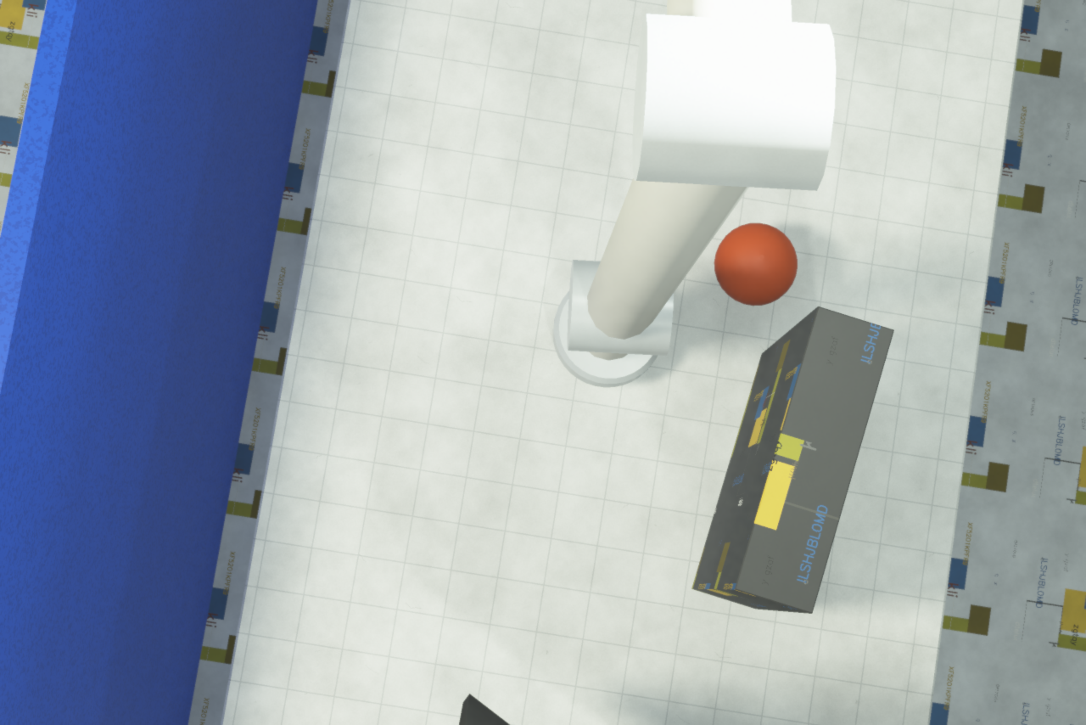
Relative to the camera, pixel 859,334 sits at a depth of 127 cm.
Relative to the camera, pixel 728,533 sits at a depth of 137 cm.
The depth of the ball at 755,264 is 147 cm.
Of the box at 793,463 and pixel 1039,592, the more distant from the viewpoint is pixel 1039,592.
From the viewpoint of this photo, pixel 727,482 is 148 cm away.
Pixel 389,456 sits 151 cm from the camera.
